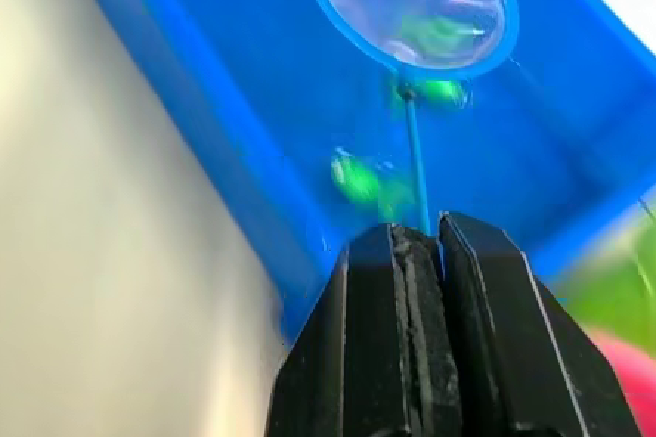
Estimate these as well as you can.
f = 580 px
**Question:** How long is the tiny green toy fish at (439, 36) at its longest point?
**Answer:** 2.8 centimetres

